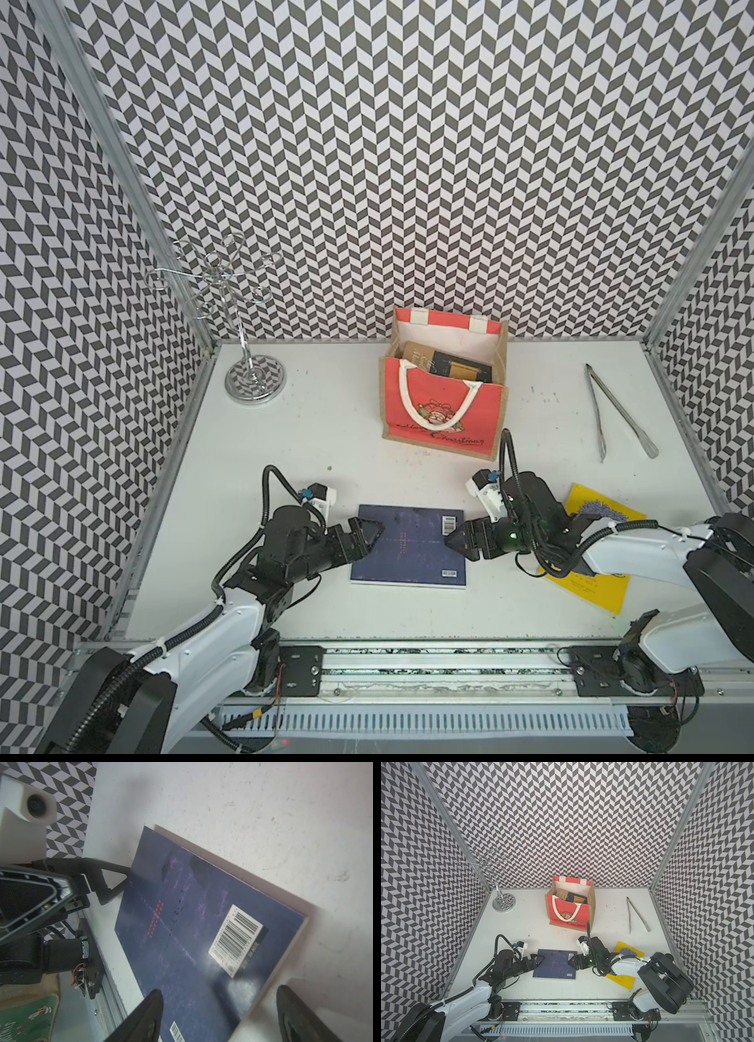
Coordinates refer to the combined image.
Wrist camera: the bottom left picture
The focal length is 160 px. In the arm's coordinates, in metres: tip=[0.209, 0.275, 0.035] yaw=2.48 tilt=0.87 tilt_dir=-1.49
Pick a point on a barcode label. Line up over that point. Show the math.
Barcode label: pixel (237, 939)
Where the gripper would land: (222, 988)
Error right in the image ≈ 0.012 m
Error up in the image ≈ 0.031 m
Image right, in the arm's axes = (cos(yaw), sin(yaw)) = (cos(2.48), sin(2.48)) = (-0.789, 0.614)
Image up, in the arm's axes = (-sin(yaw), cos(yaw)) = (-0.614, -0.789)
Move = error right × image right + error up × image up = 0.012 × (-0.789, 0.614) + 0.031 × (-0.614, -0.789) = (-0.029, -0.017) m
New position = tip + move = (0.209, 0.275) + (-0.029, -0.017) = (0.180, 0.258) m
Distance to move = √((-0.029)² + (-0.017)²) = 0.034 m
Lined up before moving (within 0.02 m)? 0.034 ≥ 0.02, so no
